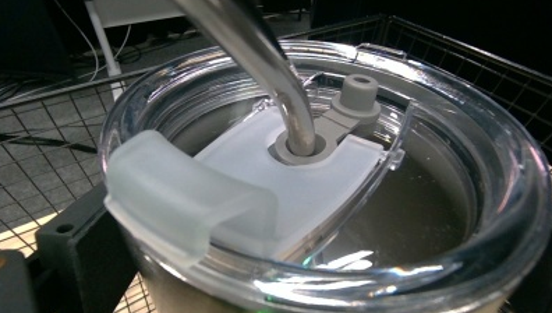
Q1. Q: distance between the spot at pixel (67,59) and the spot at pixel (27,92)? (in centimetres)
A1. Roughly 38.3 cm.

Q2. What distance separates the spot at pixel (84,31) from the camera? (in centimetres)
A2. Roughly 162.0 cm.

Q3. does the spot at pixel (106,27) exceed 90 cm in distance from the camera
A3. Yes.

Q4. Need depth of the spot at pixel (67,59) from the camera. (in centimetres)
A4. Roughly 138.5 cm.

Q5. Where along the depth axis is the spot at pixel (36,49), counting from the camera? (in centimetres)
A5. Roughly 136.9 cm.

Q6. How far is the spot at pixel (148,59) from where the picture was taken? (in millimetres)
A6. Roughly 1825 mm.

